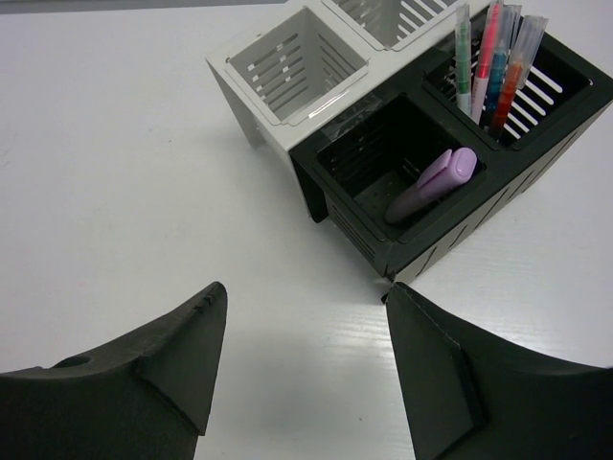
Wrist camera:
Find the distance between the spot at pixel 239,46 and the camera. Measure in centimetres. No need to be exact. 28 centimetres
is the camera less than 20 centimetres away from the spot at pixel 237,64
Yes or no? No
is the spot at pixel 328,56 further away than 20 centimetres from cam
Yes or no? Yes
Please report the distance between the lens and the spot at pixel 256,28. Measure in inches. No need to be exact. 11 inches
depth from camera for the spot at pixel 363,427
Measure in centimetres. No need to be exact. 31 centimetres
